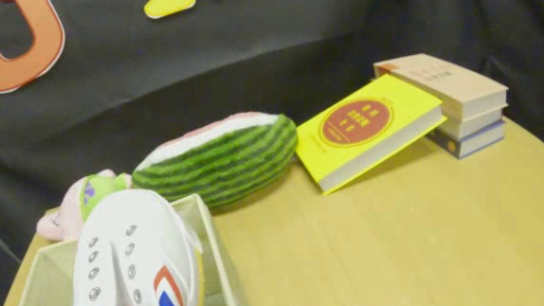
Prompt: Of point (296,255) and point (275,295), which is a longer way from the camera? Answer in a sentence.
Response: As for point (296,255) and point (275,295), the farther away is point (296,255).

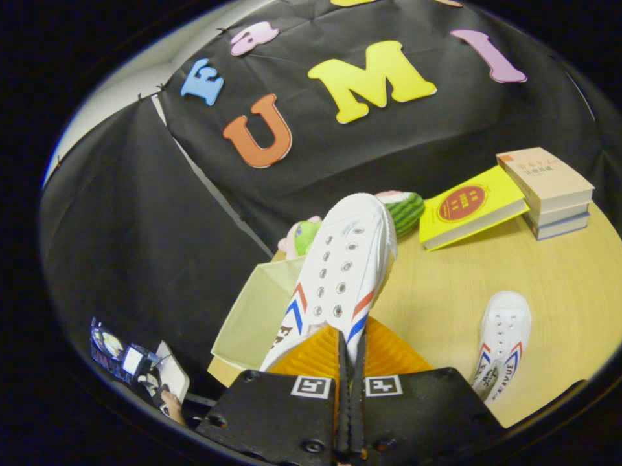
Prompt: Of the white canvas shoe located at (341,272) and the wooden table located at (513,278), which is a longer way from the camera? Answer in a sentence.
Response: As for the white canvas shoe located at (341,272) and the wooden table located at (513,278), the farther away is the wooden table.

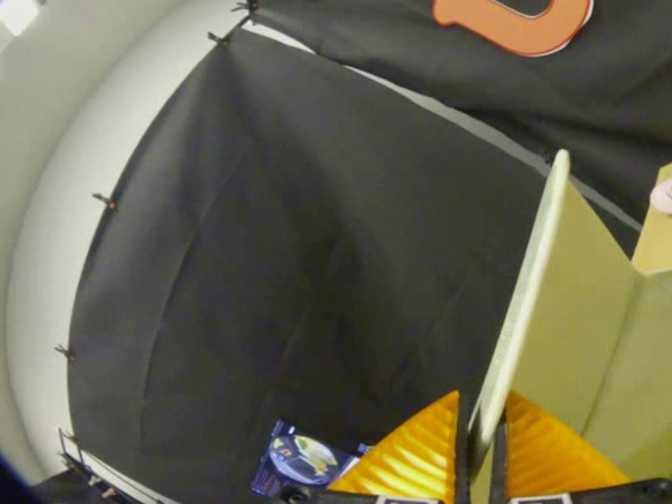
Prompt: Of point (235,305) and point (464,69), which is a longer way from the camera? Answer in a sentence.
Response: As for point (235,305) and point (464,69), the farther away is point (235,305).

